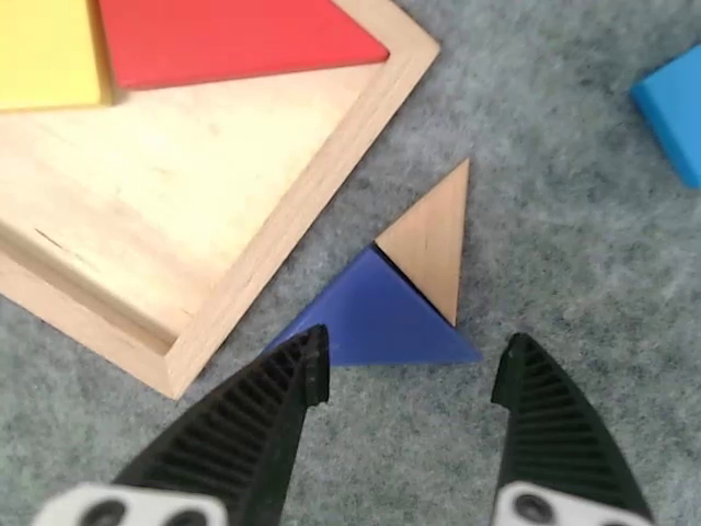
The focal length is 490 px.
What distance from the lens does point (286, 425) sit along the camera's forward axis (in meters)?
0.099

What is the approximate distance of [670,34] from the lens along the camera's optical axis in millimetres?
143

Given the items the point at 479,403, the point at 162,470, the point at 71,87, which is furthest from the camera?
the point at 479,403

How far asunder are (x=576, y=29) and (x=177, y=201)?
0.122 metres

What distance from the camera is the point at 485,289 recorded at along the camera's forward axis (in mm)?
151

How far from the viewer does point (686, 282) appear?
157 mm

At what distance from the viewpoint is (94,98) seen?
0.404ft

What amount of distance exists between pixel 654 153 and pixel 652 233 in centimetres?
2.4

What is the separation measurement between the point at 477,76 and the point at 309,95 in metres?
0.048

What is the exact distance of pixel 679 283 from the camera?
157 millimetres

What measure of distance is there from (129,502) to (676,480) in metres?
0.178

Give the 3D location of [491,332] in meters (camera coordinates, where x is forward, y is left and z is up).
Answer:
(0.154, -0.040, -0.021)

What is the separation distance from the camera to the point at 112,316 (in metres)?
0.138

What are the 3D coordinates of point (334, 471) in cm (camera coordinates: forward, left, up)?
(15.7, 0.8, -6.6)

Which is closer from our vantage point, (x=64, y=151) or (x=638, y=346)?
(x=64, y=151)

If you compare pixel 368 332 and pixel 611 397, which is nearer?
pixel 368 332

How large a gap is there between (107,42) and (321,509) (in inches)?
5.80

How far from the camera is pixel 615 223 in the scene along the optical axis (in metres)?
0.151

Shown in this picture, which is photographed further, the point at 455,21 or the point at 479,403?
the point at 479,403

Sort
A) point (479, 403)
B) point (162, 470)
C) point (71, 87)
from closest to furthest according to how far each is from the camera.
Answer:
point (162, 470) → point (71, 87) → point (479, 403)

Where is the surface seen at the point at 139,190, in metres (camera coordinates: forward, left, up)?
(0.136, 0.061, 0.020)

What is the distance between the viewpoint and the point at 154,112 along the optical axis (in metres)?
0.132

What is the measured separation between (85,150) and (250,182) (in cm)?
4.4
